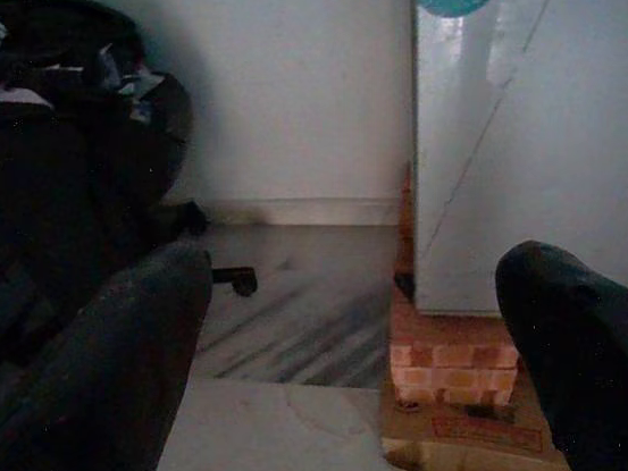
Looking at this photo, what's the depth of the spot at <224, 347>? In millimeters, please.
1003 millimeters

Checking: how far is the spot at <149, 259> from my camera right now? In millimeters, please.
89 millimeters

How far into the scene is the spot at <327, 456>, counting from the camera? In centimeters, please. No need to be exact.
80 centimeters

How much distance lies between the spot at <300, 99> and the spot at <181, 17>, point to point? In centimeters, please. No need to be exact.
29 centimeters

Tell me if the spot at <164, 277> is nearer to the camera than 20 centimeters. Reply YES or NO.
YES

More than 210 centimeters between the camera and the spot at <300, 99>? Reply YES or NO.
NO

